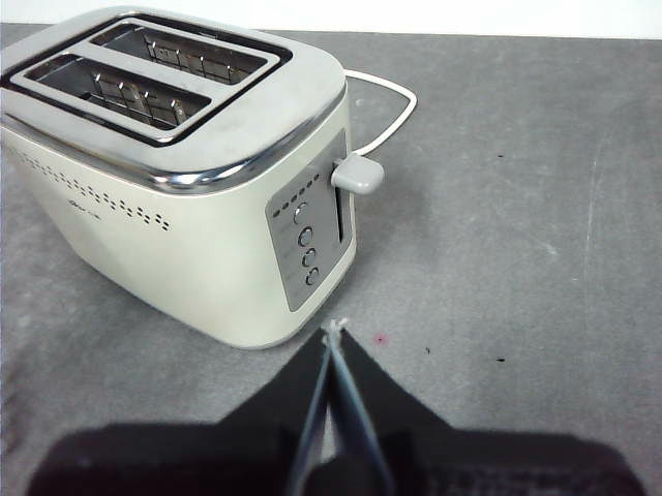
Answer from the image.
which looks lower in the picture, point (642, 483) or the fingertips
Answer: Point (642, 483).
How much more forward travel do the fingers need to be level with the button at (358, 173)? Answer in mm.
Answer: 174
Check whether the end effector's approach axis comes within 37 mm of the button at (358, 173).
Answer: Yep.
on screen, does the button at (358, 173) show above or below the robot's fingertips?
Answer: Above.
